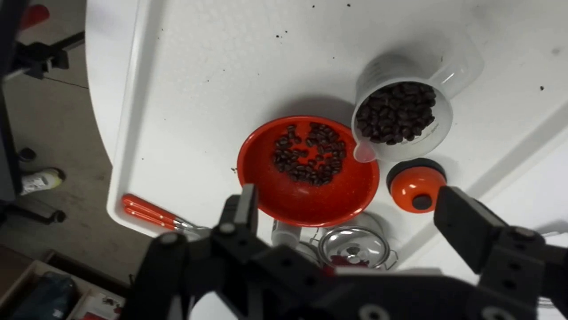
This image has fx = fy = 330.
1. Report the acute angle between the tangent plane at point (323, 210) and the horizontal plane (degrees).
78°.
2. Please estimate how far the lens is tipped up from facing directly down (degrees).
36°.
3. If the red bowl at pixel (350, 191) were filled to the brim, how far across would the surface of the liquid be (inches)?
5.7 in.
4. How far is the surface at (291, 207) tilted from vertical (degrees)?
13°.
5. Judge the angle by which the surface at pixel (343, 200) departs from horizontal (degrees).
71°.
